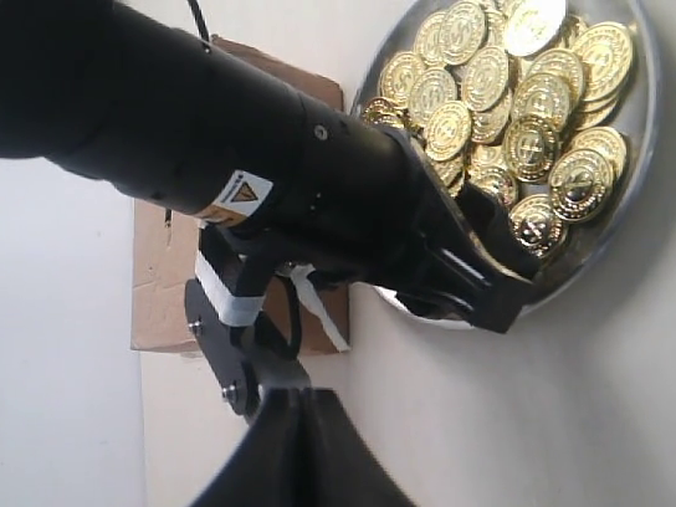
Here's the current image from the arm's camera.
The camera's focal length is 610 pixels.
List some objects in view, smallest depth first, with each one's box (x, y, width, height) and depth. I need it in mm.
1. round metal tray: [352, 0, 309, 329], 265 mm
2. gold coin: [570, 127, 58, 52], 273 mm
3. gold coin: [573, 22, 61, 80], 276 mm
4. gold coin: [549, 149, 65, 73], 281 mm
5. gold coin: [528, 48, 57, 58], 291 mm
6. gold coin: [511, 72, 61, 58], 297 mm
7. gold coin: [509, 194, 59, 66], 300 mm
8. gold coin: [503, 114, 56, 69], 306 mm
9. gold coin: [505, 0, 62, 57], 309 mm
10. gold coin: [471, 165, 48, 44], 322 mm
11. gold coin: [471, 89, 42, 55], 329 mm
12. gold coin: [486, 10, 21, 37], 330 mm
13. gold coin: [461, 47, 48, 65], 331 mm
14. gold coin: [439, 0, 48, 65], 345 mm
15. gold coin: [431, 152, 34, 34], 348 mm
16. gold coin: [425, 101, 46, 61], 350 mm
17. gold coin: [408, 68, 49, 58], 361 mm
18. gold coin: [414, 11, 32, 56], 368 mm
19. gold coin: [379, 52, 46, 52], 386 mm
20. brown cardboard box: [132, 37, 217, 318], 420 mm

